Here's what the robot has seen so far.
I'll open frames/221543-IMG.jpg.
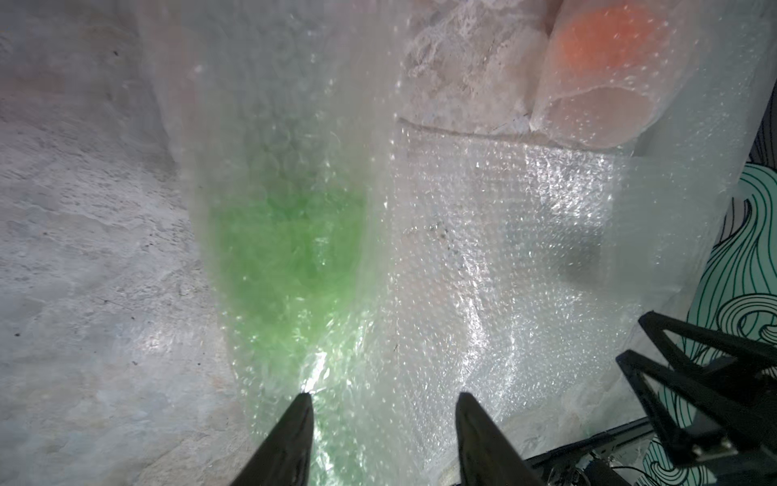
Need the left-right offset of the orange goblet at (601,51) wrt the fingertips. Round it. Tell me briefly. About 15cm to the right.
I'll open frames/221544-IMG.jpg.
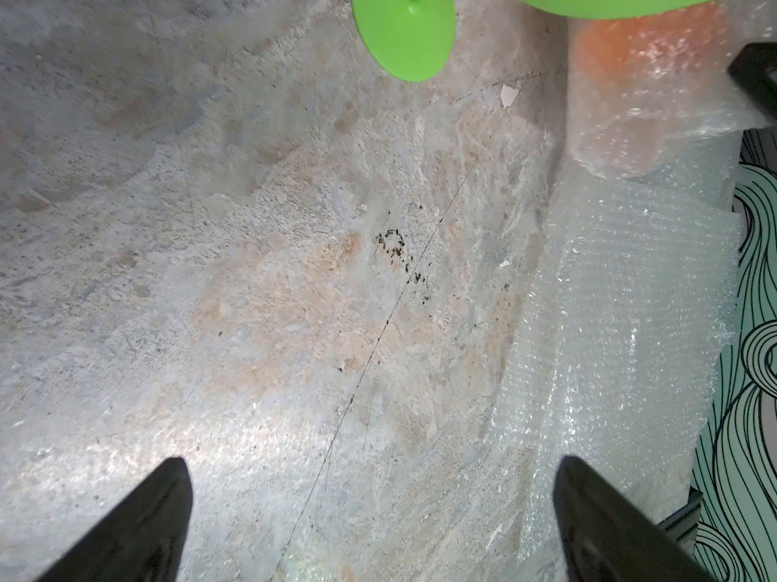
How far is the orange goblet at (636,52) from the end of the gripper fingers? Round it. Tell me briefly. Roughly 26cm.
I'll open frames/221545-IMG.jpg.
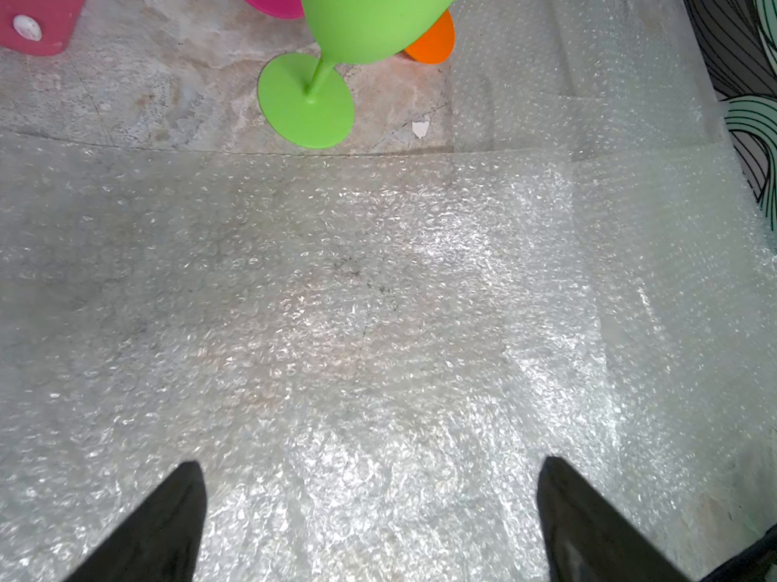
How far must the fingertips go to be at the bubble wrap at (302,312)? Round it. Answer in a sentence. I estimate 17cm.
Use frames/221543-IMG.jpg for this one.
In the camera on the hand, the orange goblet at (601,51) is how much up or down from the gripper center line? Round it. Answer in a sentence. Offset is 12cm up.
